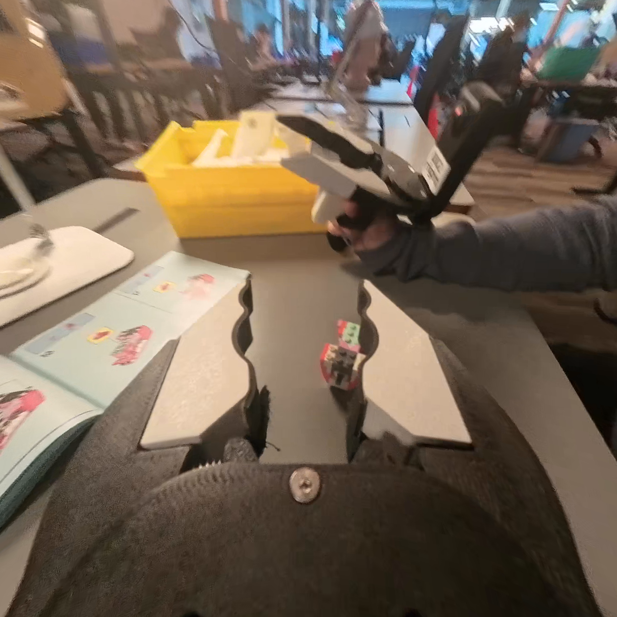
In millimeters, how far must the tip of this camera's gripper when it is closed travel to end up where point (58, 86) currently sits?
387

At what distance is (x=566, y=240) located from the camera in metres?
0.284

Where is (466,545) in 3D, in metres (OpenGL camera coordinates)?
(0.026, -0.039, -0.043)

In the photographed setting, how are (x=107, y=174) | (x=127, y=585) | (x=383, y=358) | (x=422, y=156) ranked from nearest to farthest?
(x=127, y=585) → (x=383, y=358) → (x=422, y=156) → (x=107, y=174)

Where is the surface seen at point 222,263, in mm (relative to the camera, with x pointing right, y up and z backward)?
(-114, 60, -344)

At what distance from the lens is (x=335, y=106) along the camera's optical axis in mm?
1216

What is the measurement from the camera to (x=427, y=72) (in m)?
1.572

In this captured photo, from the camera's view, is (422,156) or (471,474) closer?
(471,474)

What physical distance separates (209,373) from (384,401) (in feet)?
0.170

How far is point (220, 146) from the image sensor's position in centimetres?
45.5

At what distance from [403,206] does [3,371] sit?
1.163ft

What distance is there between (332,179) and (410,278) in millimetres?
167

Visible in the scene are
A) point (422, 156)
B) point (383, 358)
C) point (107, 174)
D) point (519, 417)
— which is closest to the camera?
point (383, 358)

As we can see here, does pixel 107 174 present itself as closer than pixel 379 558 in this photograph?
No

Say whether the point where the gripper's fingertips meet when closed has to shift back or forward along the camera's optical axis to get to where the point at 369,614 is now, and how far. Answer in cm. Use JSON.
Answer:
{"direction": "back", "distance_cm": 11.6}

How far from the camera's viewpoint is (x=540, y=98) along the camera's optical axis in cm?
336.6

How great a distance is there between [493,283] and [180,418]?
35.7cm

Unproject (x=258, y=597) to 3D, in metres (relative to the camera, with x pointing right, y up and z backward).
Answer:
(-0.007, -0.042, -0.038)

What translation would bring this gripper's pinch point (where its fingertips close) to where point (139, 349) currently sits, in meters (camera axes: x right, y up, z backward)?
(-0.156, -0.053, -0.086)

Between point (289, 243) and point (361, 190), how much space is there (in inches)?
7.03

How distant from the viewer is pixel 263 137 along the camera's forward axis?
1.294 ft

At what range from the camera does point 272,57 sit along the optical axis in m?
4.248

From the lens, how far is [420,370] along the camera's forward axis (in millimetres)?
80

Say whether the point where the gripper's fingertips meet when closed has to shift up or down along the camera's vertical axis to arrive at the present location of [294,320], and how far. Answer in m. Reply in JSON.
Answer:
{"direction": "down", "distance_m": 0.028}

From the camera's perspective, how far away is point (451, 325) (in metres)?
0.275

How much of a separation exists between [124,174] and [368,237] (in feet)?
1.915

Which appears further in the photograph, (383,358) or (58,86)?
(58,86)
